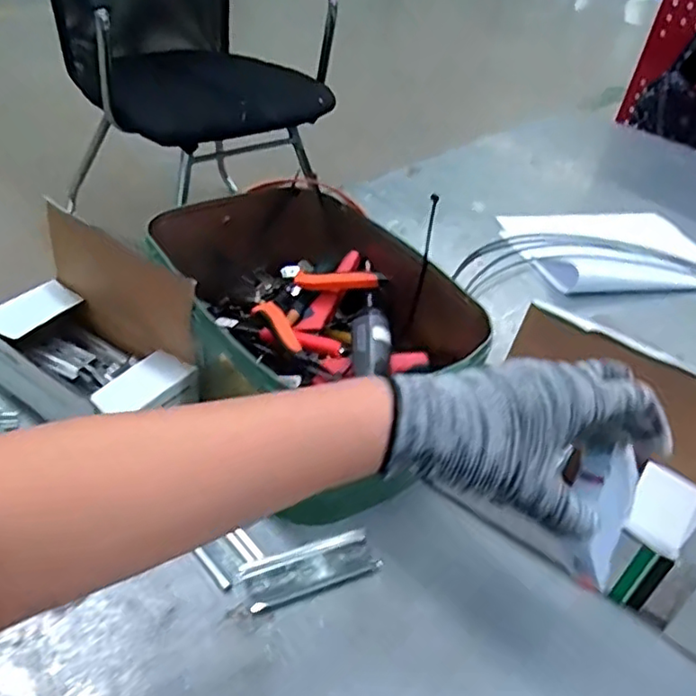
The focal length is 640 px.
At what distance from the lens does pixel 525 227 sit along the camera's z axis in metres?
0.978

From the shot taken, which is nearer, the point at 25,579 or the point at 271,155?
the point at 25,579

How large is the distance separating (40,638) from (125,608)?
2.08 inches

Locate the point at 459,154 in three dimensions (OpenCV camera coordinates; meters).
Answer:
(0.202, -0.352, 1.158)

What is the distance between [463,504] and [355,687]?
19.2 centimetres

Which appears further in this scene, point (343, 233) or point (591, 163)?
point (591, 163)

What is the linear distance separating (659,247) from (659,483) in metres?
0.560

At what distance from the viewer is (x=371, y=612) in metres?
0.455

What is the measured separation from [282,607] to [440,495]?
0.570 ft

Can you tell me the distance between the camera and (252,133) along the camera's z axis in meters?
1.291

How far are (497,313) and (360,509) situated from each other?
36.3 centimetres

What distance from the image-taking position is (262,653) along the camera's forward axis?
42.8 centimetres

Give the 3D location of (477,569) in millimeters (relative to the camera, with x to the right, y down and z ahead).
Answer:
(104, 179, 515)

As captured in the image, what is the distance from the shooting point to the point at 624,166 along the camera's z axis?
1200mm

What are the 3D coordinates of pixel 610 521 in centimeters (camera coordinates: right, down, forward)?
(15.3, 10.1, 37.2)

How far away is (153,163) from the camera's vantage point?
1.658 metres

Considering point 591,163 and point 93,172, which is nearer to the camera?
point 591,163

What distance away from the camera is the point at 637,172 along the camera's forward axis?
1.178 metres

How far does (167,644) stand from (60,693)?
0.218ft

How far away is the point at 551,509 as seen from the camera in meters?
0.317

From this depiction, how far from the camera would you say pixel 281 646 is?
43.3 cm

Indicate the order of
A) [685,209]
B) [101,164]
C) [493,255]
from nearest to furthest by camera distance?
[493,255] → [685,209] → [101,164]

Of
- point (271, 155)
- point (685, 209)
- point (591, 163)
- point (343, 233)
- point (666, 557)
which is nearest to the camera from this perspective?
point (666, 557)
